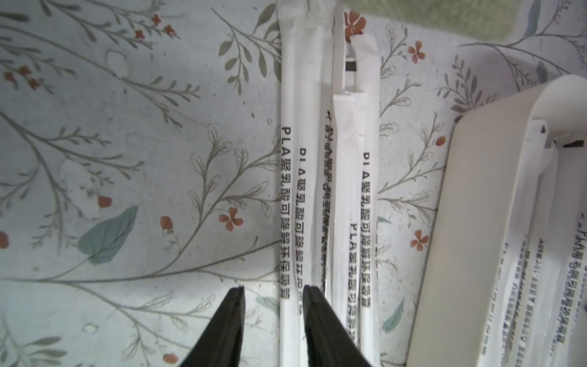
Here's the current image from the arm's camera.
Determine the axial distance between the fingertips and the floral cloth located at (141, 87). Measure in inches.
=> Looks like 1.6 in.
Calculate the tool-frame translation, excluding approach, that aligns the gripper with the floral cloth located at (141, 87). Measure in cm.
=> The gripper should go 6.3 cm to the left and 8.2 cm up.
